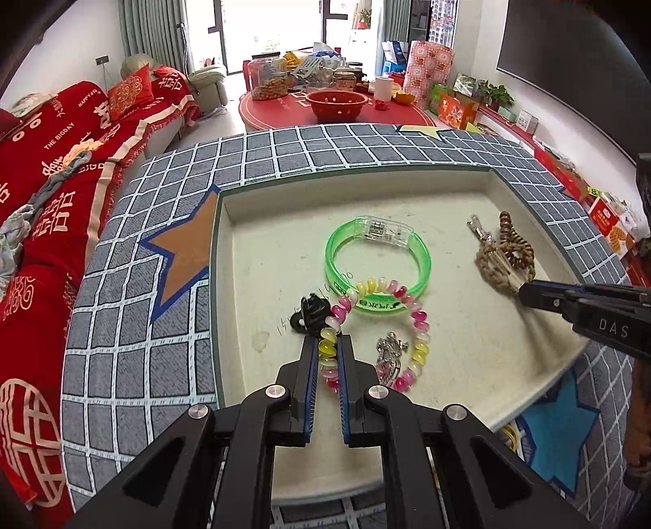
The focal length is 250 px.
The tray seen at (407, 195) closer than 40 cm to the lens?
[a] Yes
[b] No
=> a
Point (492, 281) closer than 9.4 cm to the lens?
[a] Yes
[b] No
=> b
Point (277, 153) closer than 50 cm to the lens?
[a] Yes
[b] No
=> a
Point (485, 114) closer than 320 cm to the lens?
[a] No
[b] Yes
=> b
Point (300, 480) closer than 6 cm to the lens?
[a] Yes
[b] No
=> b
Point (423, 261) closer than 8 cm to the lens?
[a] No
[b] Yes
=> a
